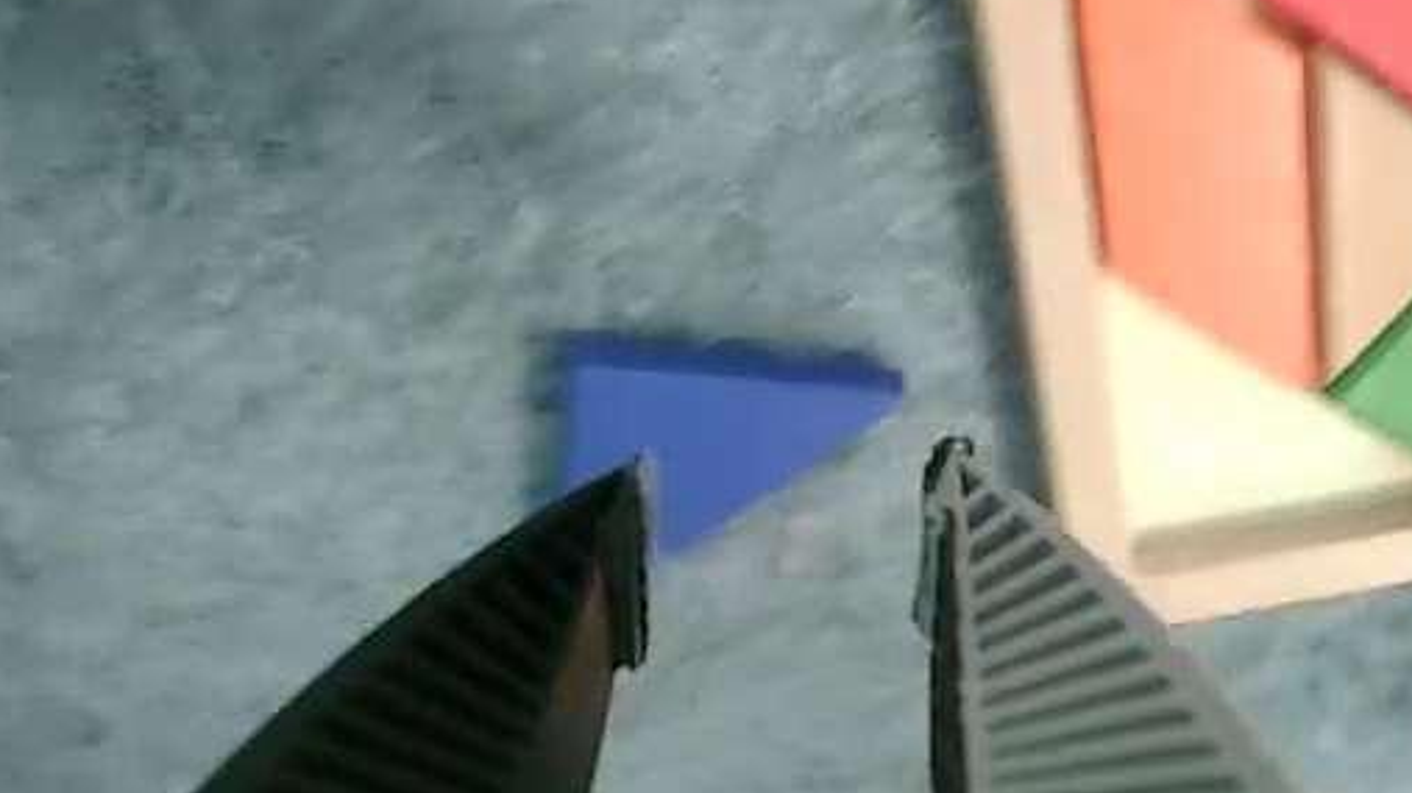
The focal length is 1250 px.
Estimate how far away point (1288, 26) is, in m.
0.15
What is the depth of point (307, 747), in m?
0.09
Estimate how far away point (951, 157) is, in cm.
16.6
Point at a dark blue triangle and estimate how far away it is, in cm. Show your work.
Location: (733, 421)
Edges: (716, 523), (732, 345)
Apparent span = sqrt((732 - 716)^2 + (523 - 345)^2) = 179 px
Real span ≈ 2.6 cm
Depth = focal length * real span / apparent span = 1250 * 2.6 / 179 = 18.2 cm
